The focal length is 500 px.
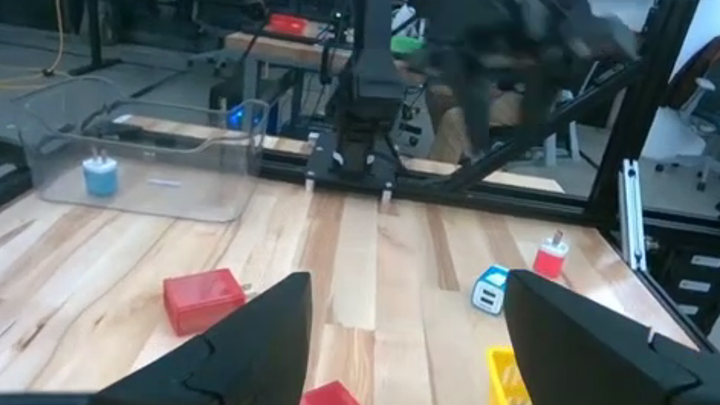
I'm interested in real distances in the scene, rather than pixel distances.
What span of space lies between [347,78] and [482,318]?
34.8 cm

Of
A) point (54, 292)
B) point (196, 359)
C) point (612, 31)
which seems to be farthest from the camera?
point (54, 292)

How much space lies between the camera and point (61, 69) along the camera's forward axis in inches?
169.58

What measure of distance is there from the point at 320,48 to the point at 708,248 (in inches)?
60.24

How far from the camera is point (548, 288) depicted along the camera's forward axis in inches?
3.62

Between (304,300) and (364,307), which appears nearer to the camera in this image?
(304,300)

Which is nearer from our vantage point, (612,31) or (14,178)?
(612,31)

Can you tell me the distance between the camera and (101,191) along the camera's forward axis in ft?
1.830

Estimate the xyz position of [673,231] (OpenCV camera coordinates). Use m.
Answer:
(0.461, 0.043, 0.711)

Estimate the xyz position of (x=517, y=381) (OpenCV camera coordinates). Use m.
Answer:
(0.112, 0.127, 0.346)

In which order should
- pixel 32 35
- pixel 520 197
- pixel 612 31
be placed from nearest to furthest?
pixel 612 31 < pixel 520 197 < pixel 32 35

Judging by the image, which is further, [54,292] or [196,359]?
[54,292]

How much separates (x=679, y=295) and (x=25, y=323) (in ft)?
2.738

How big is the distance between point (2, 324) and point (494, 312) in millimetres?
416

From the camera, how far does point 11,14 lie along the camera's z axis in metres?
4.785

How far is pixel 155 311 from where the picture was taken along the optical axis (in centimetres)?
41.8

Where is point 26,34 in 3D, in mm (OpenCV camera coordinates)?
(-3249, -1640, 4865)

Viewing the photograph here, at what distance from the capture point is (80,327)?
387 mm

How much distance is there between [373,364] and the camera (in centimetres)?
39.6

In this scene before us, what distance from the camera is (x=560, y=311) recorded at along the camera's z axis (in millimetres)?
81

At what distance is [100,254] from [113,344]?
13.5 cm

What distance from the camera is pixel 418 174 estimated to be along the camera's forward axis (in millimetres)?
743

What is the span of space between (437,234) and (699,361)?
56.4cm
